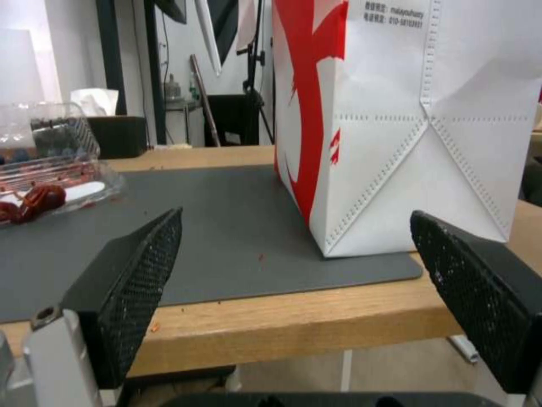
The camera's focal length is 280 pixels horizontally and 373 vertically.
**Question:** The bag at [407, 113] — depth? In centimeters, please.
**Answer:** The bag at [407, 113] sits about 22.4 cm away.

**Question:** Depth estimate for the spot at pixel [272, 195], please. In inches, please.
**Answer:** Maybe 16.5 in.

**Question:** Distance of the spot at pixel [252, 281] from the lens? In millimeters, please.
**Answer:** About 219 mm from the camera.

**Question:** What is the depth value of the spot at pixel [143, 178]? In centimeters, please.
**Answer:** Maybe 52.5 cm.

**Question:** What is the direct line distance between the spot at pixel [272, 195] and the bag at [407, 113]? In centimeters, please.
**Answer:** Looks like 22.9 cm.

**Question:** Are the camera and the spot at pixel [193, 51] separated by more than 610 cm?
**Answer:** no

